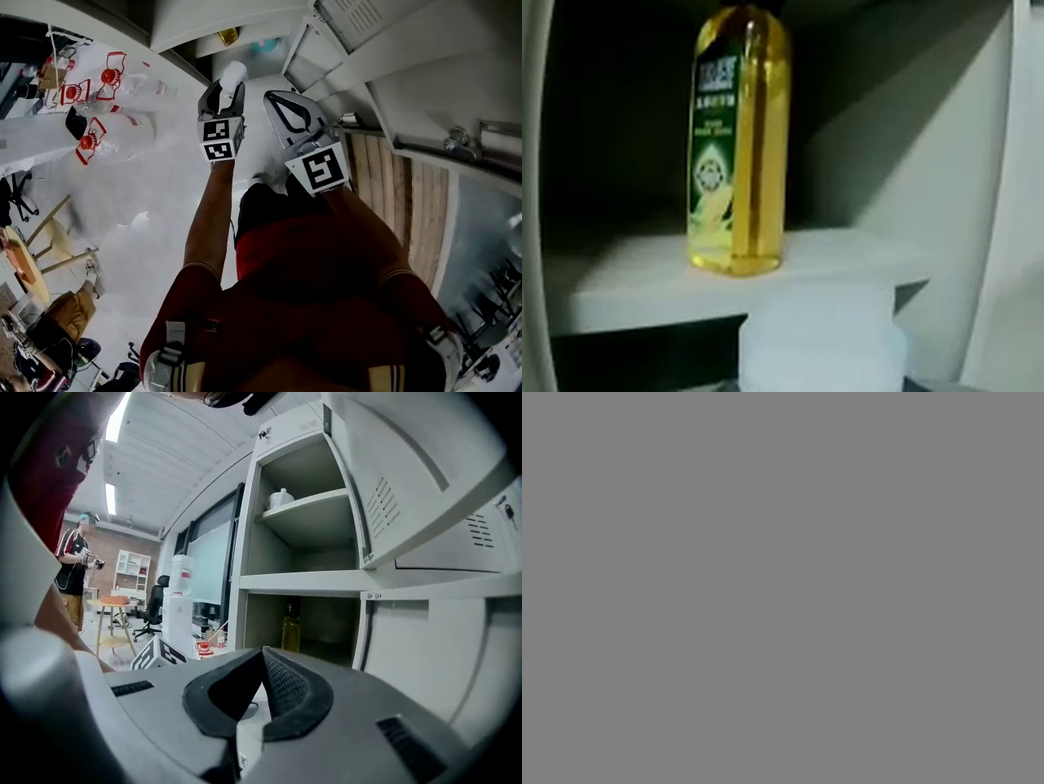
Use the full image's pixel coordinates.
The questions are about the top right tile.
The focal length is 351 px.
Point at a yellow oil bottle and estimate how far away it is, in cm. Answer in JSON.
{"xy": [737, 143], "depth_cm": 17.7}
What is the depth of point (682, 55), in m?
0.450
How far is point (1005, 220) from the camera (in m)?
0.208
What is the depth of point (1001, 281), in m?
0.217
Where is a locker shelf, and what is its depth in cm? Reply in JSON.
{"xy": [647, 292], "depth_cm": 15.7}
